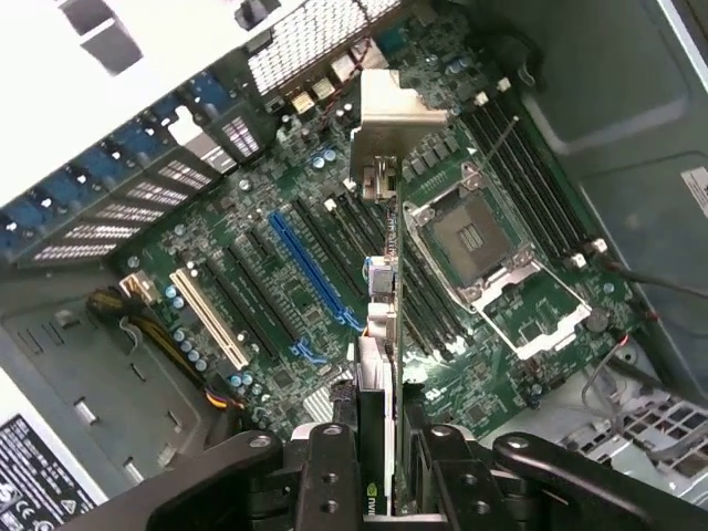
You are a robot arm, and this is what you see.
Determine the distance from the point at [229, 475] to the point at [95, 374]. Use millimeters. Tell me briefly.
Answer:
About 189 millimetres apart.
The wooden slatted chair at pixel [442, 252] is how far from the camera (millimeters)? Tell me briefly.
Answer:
I don't see a wooden slatted chair.
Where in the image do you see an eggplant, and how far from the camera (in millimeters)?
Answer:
I can't find the eggplant in this picture.
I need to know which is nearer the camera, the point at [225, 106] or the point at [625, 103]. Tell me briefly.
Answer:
Closer: the point at [225, 106]
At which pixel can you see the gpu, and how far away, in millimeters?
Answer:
[383, 289], 148 millimetres
